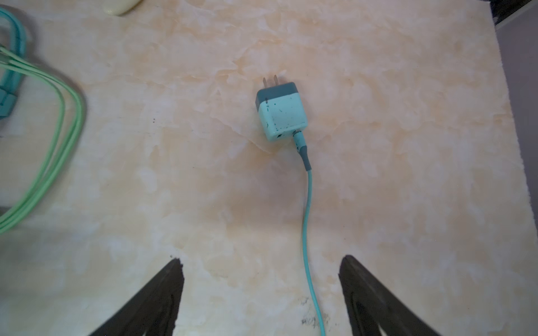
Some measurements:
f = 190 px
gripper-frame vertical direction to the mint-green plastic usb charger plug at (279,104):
up
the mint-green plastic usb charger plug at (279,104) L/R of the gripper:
right
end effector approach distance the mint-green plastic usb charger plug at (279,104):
5 in
